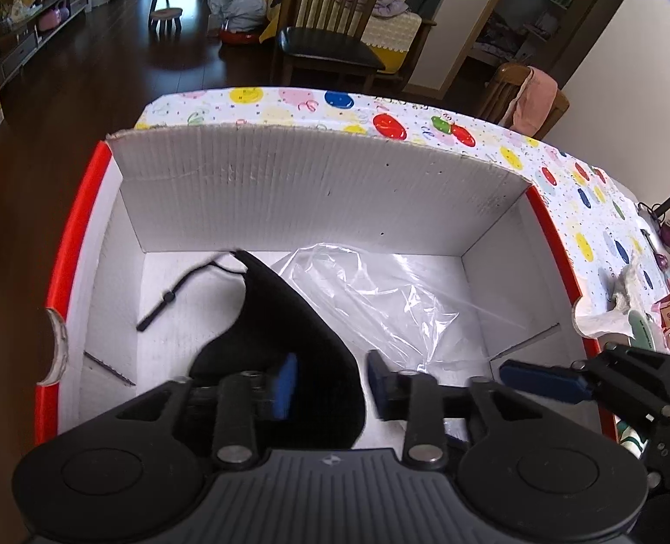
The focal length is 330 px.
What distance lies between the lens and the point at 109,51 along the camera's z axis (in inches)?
59.94

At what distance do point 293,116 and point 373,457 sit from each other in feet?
1.13

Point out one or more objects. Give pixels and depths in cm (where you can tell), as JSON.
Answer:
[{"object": "white cardboard box", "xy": [312, 195], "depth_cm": 19.4}, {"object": "crumpled clear plastic bag", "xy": [399, 304]}, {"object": "black face mask", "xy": [290, 312], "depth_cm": 16.7}]

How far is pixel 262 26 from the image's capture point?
1.66m

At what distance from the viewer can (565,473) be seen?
0.132ft

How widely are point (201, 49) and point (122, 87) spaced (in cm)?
64.3

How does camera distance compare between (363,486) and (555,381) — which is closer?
(363,486)

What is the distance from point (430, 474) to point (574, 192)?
1.997ft

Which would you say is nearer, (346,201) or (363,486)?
(363,486)

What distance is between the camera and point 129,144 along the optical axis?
13.0 cm

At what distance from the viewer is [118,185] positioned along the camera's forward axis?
0.14 metres

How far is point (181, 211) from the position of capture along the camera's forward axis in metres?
0.18

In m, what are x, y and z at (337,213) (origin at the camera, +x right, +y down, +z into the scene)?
(0.002, -0.038, 0.210)

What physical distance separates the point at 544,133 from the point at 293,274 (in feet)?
4.13

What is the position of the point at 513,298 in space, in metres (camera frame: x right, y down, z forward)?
(0.135, 0.019, 0.221)

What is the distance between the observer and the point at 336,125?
33.8 cm

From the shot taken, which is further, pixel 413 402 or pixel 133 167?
pixel 133 167

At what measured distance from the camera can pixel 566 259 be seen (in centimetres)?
17.3
